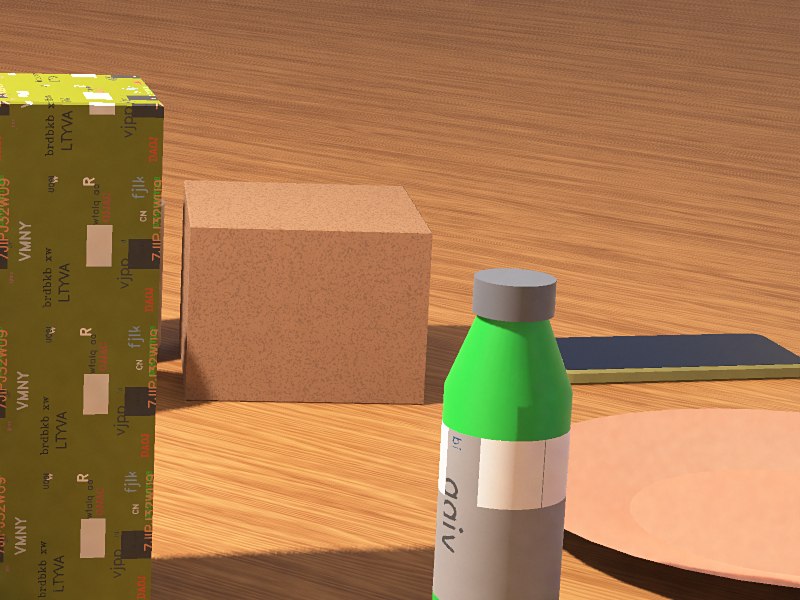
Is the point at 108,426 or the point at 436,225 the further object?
the point at 436,225

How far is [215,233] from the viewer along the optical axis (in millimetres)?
1168

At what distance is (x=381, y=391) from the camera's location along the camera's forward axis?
1.196 meters

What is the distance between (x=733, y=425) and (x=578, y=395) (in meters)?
0.116

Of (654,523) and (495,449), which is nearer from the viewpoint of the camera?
(495,449)

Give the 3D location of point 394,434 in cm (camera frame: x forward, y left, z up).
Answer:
(114.7, 0.3, -6.4)

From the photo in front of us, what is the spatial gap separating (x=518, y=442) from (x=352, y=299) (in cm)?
33.6

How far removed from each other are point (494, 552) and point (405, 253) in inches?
13.21

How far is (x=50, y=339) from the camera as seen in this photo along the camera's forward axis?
851 millimetres

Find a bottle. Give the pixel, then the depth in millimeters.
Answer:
(504, 447), 858 millimeters

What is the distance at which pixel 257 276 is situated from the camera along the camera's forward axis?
117.6 cm

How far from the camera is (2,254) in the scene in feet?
2.755

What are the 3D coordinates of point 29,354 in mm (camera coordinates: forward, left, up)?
(850, 131, -19)

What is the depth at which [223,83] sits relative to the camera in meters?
2.272

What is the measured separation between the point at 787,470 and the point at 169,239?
0.573 metres

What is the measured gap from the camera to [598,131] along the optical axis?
2098mm

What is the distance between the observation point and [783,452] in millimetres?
1120
